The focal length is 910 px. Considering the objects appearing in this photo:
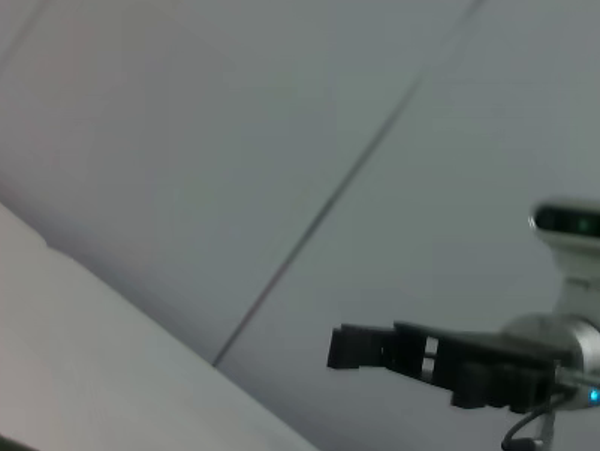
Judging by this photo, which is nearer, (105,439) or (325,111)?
(105,439)

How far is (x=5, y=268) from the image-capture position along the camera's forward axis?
77.3 cm

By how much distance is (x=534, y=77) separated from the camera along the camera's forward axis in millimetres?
857

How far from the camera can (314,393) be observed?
889 mm

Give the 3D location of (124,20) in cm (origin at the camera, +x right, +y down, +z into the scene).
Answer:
(-17.9, -21.1, 95.1)

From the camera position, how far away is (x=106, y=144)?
94.9 cm

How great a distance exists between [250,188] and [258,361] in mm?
173

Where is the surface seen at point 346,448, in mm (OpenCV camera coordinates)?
(45, 217, 880)

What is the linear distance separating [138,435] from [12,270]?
229 mm

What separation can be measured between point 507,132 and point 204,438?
0.402 m

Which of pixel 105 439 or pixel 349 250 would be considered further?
pixel 349 250

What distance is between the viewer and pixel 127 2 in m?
0.951

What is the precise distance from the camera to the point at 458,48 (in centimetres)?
87.4

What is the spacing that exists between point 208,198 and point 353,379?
0.762ft

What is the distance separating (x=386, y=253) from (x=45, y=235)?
1.171ft

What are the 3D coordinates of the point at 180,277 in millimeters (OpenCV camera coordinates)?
(-121, 53, 925)

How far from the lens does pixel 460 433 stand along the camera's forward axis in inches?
33.73

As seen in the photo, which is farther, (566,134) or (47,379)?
(566,134)

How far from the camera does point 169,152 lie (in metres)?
0.934

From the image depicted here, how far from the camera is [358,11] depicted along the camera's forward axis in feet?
2.944

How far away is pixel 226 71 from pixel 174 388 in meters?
0.334
